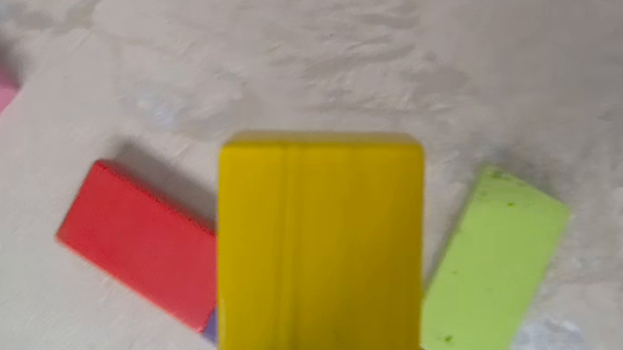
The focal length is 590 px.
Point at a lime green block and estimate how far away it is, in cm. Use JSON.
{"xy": [505, 238], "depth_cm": 20.0}
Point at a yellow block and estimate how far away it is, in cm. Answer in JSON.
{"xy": [318, 199], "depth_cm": 8.8}
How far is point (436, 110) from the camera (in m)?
0.218
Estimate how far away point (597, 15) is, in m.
0.216
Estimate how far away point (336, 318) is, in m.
0.087
